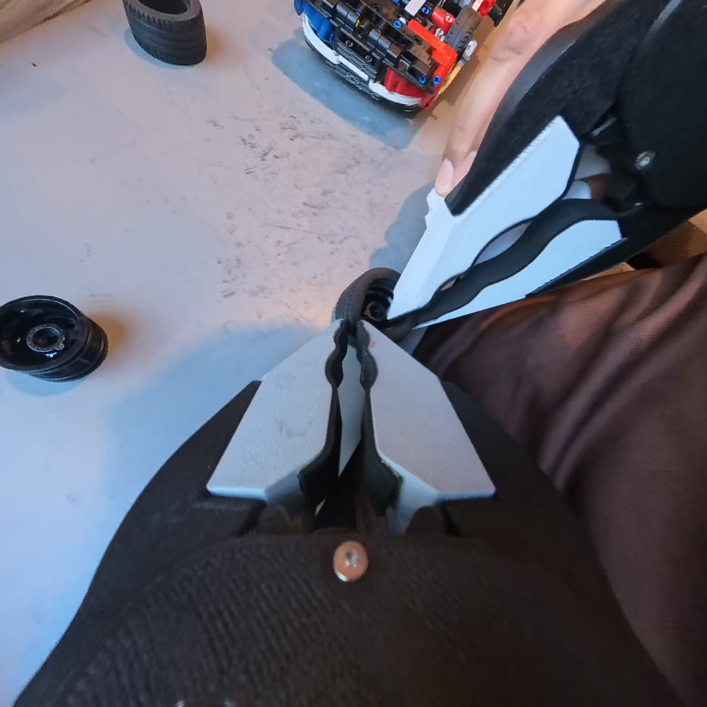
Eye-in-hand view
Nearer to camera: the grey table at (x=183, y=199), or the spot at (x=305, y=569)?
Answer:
the spot at (x=305, y=569)
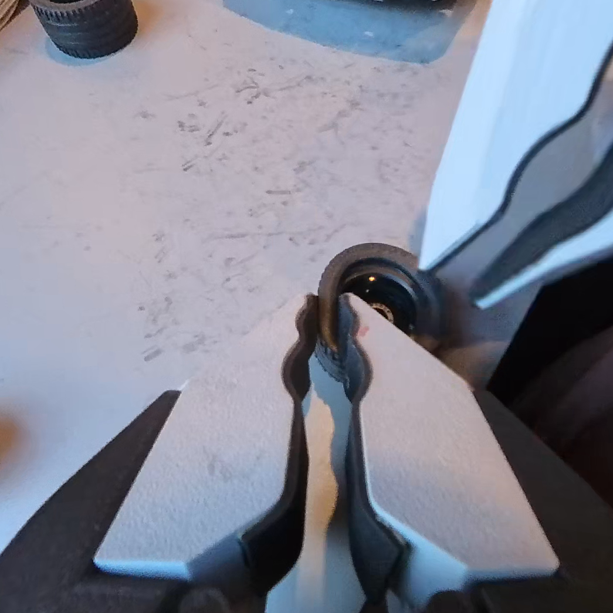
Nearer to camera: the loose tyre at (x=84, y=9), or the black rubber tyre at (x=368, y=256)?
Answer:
the black rubber tyre
